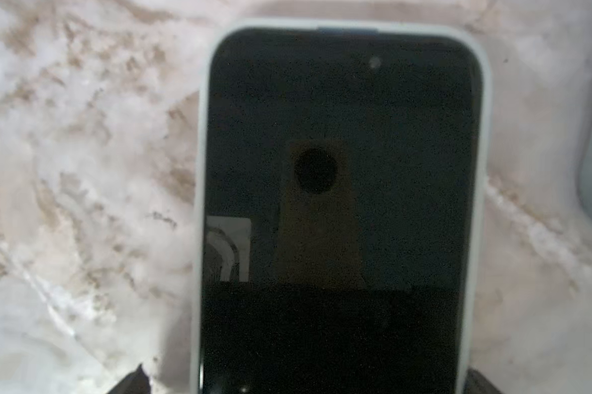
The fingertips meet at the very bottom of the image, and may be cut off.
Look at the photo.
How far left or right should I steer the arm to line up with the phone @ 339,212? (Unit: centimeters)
Estimate: 1.1 centimeters to the right.

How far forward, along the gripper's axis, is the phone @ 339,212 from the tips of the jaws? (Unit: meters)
Still 0.018 meters.

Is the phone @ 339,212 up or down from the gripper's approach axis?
Move up.

